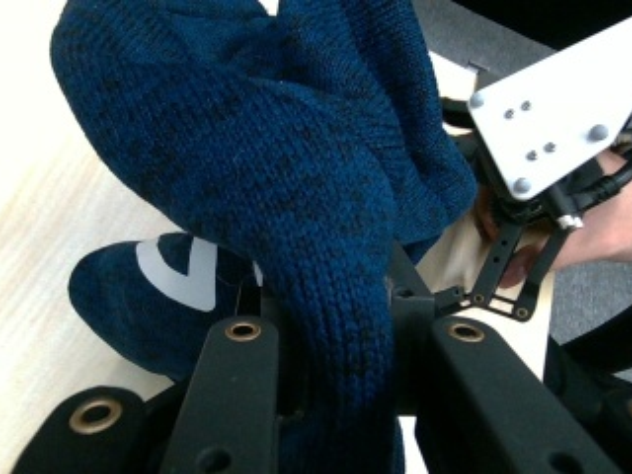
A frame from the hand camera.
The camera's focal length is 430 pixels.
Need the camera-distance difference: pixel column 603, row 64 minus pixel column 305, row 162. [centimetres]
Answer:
9.7 centimetres
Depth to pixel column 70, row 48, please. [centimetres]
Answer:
9.1 centimetres
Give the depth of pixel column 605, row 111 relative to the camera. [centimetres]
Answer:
18.2 centimetres
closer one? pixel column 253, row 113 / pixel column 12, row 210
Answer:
pixel column 253, row 113
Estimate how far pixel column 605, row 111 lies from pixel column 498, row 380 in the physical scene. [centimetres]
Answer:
16.8 centimetres
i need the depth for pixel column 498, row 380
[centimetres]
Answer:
6.2 centimetres
